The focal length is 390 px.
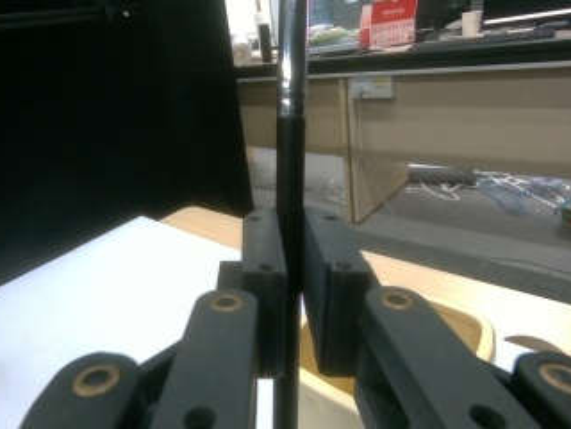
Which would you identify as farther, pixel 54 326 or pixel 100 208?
pixel 100 208

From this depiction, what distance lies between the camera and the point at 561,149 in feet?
4.117

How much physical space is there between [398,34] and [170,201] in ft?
3.538

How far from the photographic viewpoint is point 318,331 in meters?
0.082

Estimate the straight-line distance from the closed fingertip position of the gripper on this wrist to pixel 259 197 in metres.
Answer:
2.095

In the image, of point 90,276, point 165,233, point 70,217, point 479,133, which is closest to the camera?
point 90,276

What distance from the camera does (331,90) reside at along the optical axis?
1.537 meters

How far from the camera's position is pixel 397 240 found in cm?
164.1

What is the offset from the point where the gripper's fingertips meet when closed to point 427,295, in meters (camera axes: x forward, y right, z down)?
(0.283, 0.140, 0.072)

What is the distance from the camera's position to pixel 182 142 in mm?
1370

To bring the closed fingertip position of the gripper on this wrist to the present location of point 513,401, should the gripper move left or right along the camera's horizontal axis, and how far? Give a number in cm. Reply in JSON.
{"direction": "right", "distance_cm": 2.8}

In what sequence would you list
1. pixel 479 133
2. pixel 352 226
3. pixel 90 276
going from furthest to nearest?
pixel 352 226 > pixel 479 133 > pixel 90 276

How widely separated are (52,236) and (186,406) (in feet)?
3.883

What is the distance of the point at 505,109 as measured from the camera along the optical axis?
1.272m

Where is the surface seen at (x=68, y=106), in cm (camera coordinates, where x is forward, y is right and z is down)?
(104.7, -61.5, -30.7)

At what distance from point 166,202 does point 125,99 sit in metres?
0.380

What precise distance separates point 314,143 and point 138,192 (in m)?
0.799

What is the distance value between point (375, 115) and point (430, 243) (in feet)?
1.827

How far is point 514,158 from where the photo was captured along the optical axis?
133.6 centimetres

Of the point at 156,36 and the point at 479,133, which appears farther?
the point at 479,133

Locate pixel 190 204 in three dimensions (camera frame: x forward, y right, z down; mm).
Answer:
(1440, -362, -37)

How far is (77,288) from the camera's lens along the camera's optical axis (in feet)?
1.461

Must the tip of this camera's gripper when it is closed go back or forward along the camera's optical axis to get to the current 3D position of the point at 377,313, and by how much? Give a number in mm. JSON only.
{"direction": "back", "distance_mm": 45}

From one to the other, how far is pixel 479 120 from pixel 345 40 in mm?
667

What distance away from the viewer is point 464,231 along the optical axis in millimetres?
1649

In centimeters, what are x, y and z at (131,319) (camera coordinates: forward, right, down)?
(38.8, -16.0, 10.8)

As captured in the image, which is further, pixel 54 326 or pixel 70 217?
pixel 70 217
